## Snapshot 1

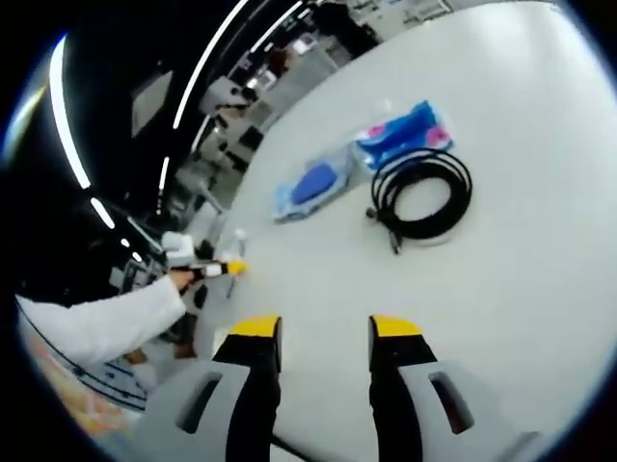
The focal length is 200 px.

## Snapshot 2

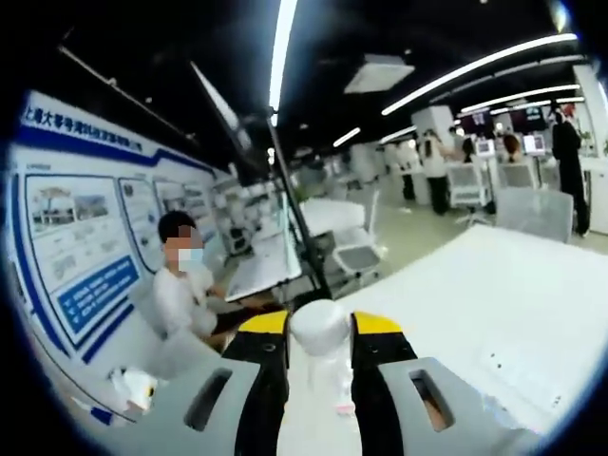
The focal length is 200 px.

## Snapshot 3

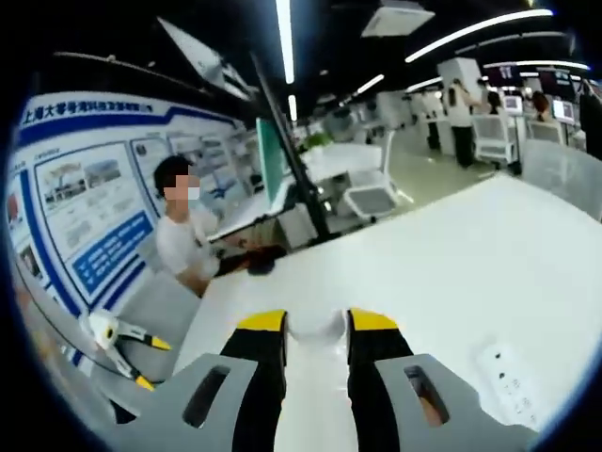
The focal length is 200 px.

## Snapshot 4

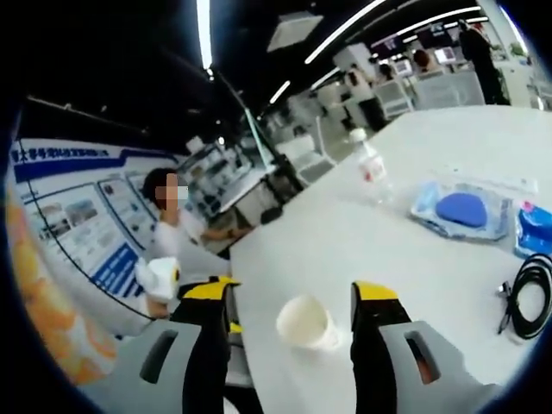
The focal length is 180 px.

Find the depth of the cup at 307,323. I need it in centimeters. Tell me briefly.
About 20.6 cm.
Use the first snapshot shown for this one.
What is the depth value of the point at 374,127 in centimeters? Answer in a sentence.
The camera is 31.4 cm from the point at 374,127.
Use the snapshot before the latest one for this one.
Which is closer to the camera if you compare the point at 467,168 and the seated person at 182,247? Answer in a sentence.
The seated person at 182,247 is nearer the lens.
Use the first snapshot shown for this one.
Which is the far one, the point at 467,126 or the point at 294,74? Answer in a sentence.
That would be the point at 294,74.
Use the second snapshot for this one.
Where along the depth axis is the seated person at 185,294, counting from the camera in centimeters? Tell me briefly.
Depth: 76.9 cm.
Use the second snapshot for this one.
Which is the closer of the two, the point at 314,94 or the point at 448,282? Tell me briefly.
the point at 448,282
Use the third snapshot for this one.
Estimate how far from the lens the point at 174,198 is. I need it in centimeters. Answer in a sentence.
The depth is 74.2 cm.
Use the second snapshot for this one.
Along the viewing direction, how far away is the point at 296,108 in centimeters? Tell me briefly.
Maybe 344.3 cm.
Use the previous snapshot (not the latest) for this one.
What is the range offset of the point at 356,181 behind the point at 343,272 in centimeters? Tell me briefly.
Close to 132.1 cm.
